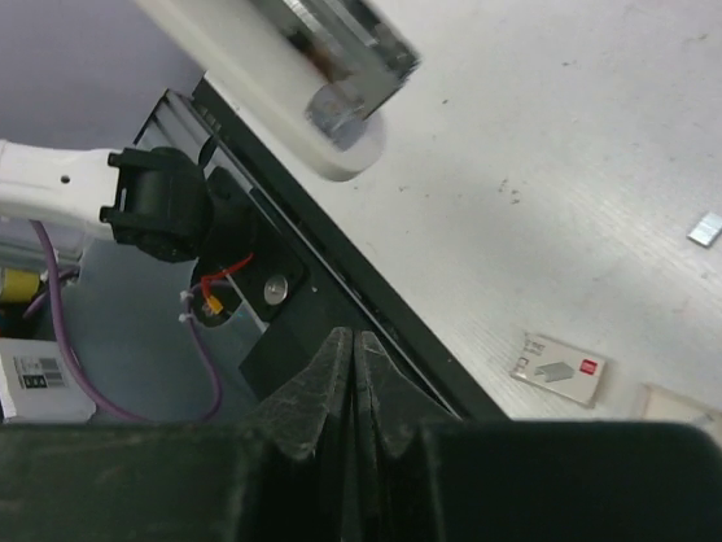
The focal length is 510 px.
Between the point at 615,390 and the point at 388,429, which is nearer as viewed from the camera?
the point at 388,429

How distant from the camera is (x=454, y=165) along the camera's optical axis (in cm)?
41.3

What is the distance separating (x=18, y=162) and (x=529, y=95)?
0.394m

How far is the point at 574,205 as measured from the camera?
1.148 feet

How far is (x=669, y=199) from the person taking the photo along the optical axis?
1.039 feet

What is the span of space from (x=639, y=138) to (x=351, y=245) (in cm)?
23.9

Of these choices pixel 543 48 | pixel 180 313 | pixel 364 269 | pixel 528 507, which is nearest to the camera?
pixel 528 507

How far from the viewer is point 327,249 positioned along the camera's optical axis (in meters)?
0.479

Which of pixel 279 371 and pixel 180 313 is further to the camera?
pixel 180 313

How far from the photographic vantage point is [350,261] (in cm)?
45.9

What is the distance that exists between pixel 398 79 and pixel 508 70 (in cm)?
33.0

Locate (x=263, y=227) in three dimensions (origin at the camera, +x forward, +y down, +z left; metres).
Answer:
(0.517, -0.044, 0.098)

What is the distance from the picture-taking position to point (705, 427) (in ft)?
0.924

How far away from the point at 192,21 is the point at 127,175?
347 mm

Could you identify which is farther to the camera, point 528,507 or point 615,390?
point 615,390

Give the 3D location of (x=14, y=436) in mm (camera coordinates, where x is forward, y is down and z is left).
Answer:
(33, 11, 23)

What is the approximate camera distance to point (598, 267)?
333 millimetres

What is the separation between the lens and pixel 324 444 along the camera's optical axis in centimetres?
7.4

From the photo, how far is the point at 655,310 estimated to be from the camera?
1.012ft

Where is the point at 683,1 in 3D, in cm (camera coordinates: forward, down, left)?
(33.6, -17.9, -21.4)

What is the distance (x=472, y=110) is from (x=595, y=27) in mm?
103

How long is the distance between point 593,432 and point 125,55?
0.731 metres

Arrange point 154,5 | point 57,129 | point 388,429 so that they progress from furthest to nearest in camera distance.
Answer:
1. point 57,129
2. point 154,5
3. point 388,429
